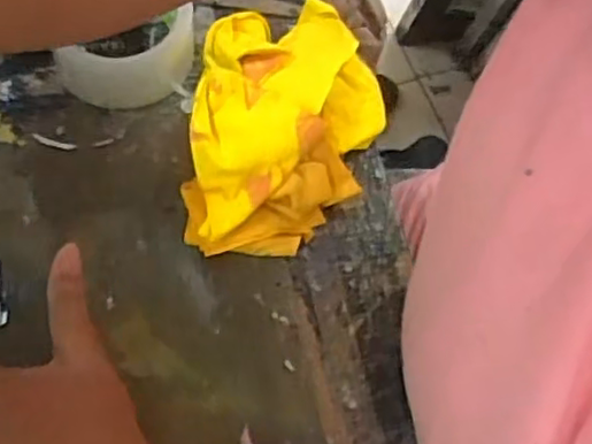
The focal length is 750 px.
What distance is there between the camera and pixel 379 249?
0.492 meters

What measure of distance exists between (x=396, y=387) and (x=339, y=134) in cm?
16.4

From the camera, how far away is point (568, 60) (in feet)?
0.869

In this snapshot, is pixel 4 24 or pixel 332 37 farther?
pixel 332 37

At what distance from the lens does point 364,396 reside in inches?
17.90

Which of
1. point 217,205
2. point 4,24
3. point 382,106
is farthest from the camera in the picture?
point 382,106

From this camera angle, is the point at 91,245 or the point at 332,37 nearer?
the point at 91,245

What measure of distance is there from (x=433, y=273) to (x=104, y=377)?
18.6 centimetres

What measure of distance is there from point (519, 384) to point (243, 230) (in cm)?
20.9

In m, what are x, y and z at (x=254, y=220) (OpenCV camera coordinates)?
(-0.026, -0.003, 0.469)

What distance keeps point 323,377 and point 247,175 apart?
12.8cm

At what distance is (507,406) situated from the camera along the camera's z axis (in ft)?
1.047

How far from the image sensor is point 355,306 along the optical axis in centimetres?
47.5

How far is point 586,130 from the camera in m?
0.260

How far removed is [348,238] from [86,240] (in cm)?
16.7

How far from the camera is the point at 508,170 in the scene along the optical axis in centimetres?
29.7

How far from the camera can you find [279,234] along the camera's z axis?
0.475 metres

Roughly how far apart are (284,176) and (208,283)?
0.081m

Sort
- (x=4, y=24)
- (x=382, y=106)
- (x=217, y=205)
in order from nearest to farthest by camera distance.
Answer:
(x=4, y=24) < (x=217, y=205) < (x=382, y=106)

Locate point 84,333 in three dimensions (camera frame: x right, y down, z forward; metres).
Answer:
(-0.118, 0.060, 0.424)

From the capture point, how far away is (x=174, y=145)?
506mm

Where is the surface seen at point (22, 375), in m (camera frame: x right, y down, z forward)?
(-0.143, 0.078, 0.400)

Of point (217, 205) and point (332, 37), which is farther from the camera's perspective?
point (332, 37)
